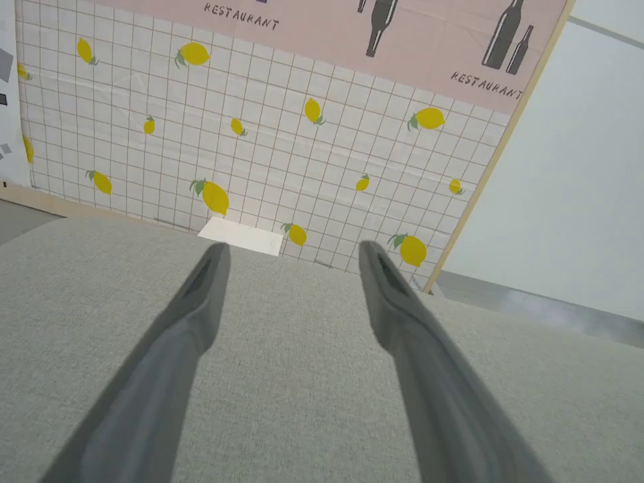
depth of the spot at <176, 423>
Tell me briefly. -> Roughly 2.6 in.
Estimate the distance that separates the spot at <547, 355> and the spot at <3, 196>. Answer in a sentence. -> I'd say 56.5 in.
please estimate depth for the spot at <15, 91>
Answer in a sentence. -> It's about 30.0 in away.
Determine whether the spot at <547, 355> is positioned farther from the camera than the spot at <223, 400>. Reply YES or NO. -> YES
